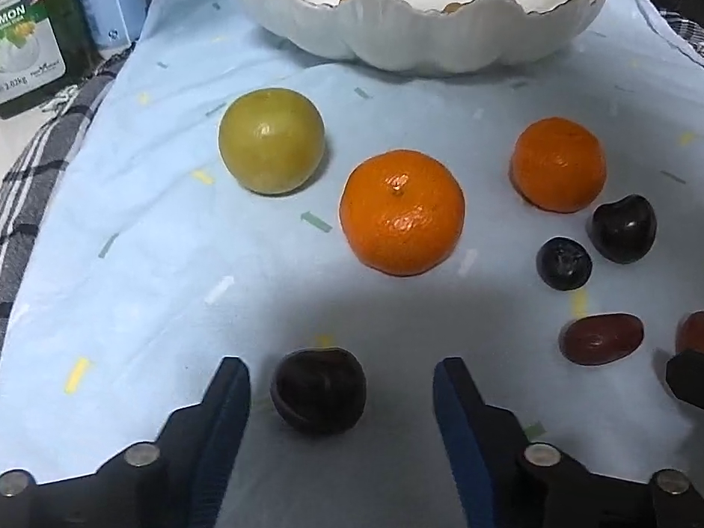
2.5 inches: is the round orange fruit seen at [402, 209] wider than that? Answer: No
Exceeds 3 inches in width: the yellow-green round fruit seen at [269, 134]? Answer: No
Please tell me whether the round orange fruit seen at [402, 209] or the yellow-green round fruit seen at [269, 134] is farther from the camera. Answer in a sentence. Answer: Between the round orange fruit seen at [402, 209] and the yellow-green round fruit seen at [269, 134], the greater distance from the camera belongs to the yellow-green round fruit.
